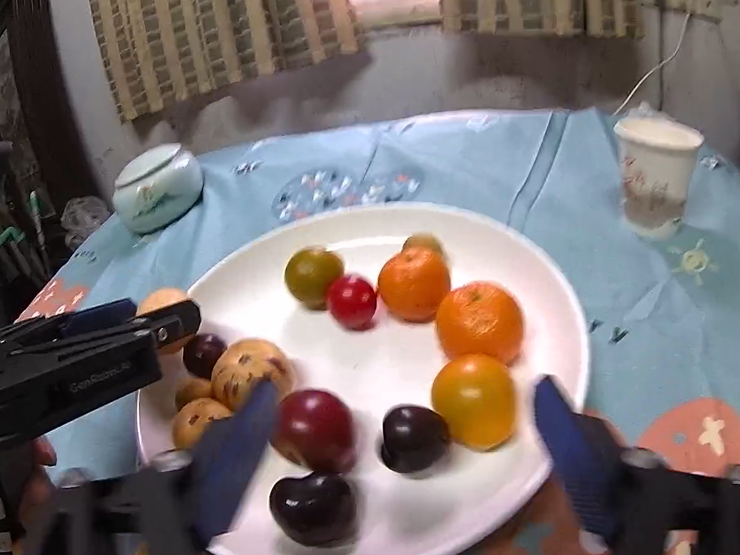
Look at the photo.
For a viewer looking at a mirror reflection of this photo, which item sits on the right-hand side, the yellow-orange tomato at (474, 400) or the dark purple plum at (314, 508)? the dark purple plum
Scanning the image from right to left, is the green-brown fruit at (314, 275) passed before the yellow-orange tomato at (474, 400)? no
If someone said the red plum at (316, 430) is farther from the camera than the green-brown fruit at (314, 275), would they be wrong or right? wrong
